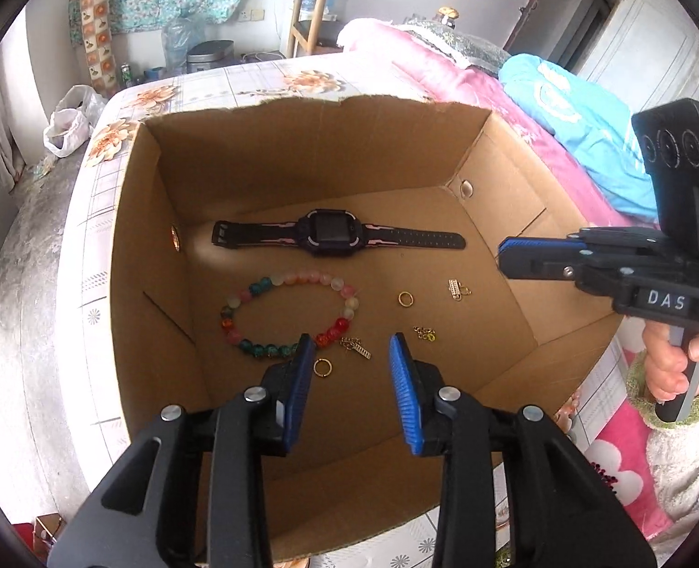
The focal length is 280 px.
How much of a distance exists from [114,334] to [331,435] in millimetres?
147

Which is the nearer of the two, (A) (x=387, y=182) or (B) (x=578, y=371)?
(B) (x=578, y=371)

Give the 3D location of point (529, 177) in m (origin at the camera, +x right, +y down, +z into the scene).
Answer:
(0.162, -0.094, 0.203)

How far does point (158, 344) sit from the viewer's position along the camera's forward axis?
0.107 metres

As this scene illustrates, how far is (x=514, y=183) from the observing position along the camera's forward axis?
8.72 inches

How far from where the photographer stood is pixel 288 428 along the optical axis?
0.228 feet

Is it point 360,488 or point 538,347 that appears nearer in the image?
point 360,488

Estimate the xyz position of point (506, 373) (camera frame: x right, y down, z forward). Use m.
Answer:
(0.136, 0.079, 0.210)

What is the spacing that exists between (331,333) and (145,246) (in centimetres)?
13.3

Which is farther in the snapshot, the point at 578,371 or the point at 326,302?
the point at 326,302

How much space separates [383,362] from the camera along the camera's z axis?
0.658 ft

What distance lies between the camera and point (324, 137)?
7.52 inches

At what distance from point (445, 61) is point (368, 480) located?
0.746m

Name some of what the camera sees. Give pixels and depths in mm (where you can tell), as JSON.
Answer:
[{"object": "coloured bead bracelet", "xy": [277, 315]}, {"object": "gold earring", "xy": [357, 348], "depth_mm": 201}, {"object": "gold ring", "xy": [322, 367]}, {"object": "open cardboard box", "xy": [157, 237], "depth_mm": 137}, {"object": "black watch", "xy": [332, 233], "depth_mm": 224}]

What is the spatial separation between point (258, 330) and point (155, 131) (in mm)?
152

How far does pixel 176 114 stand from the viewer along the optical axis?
0.406 ft

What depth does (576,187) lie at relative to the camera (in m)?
0.366

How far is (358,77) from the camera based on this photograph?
41.3 centimetres
